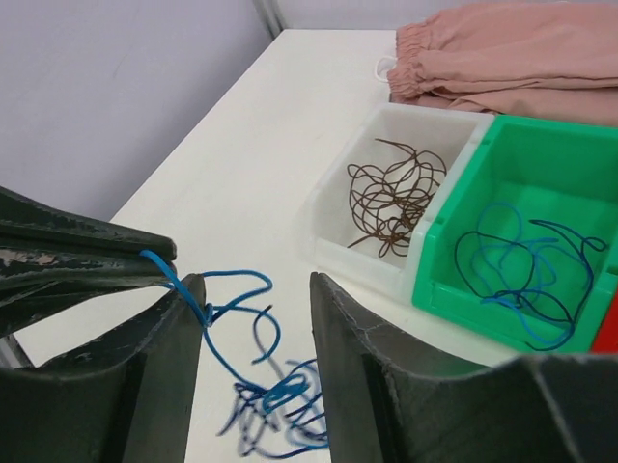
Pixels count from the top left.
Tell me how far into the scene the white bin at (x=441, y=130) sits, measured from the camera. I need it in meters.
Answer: 0.410 meters.
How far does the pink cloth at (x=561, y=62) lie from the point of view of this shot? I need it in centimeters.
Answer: 39.1 centimeters.
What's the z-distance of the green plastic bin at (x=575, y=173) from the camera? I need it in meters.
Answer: 0.356 meters.
